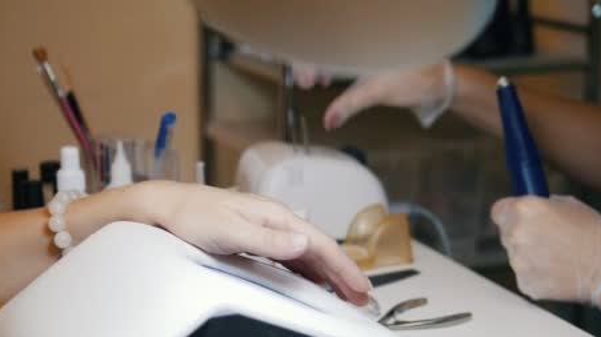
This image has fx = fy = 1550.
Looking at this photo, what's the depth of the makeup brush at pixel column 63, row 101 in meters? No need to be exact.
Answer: The makeup brush at pixel column 63, row 101 sits about 1.4 m away.
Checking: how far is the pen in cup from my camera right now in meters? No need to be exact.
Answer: That's 1.4 m.
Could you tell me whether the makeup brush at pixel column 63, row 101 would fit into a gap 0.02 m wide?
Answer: Yes.
